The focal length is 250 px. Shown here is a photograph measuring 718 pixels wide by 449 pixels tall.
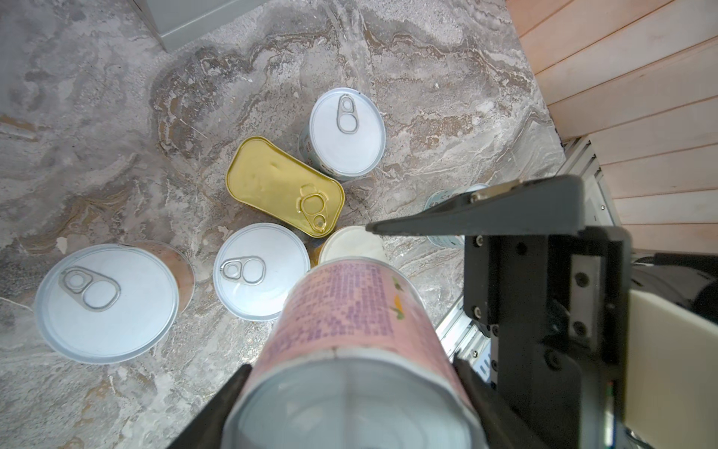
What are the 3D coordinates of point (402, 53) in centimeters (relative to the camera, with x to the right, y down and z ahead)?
(6.6, -21.5, 32.4)

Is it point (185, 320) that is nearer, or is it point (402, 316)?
point (402, 316)

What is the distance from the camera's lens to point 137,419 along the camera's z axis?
225 mm

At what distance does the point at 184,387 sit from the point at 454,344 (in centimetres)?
33.6

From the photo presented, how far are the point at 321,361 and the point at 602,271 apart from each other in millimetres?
115

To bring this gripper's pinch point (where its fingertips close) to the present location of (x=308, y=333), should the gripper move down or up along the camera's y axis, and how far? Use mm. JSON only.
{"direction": "up", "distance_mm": 24}

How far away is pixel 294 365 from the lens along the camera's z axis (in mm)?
62

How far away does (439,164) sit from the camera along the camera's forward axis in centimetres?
35.1

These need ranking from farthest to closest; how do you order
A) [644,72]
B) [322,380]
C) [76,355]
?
[644,72]
[76,355]
[322,380]

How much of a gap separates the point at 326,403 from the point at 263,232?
16.1cm

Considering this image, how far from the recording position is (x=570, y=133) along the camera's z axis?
510 mm

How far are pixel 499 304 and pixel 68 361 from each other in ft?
1.07

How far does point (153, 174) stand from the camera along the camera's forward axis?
0.741 ft

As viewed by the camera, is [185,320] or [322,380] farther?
[185,320]

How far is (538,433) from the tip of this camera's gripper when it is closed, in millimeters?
91

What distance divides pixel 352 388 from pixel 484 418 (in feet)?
0.13

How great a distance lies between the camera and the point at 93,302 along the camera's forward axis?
16.6 cm

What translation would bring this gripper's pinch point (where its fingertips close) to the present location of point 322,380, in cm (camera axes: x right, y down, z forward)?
(-0.6, -1.7, -3.2)

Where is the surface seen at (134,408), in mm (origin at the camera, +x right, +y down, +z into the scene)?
(-194, 147, 224)

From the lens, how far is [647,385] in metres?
0.09

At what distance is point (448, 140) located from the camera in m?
0.36

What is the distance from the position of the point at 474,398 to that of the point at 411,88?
34.2 centimetres

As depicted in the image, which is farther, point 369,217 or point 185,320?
point 369,217

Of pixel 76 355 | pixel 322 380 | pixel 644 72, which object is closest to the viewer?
pixel 322 380

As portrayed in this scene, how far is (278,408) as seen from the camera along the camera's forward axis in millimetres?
63

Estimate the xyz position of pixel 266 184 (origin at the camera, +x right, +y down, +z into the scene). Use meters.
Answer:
(-0.074, -0.038, 0.217)

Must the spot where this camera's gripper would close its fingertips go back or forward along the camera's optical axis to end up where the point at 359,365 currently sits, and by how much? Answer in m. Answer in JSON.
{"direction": "back", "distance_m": 0.032}
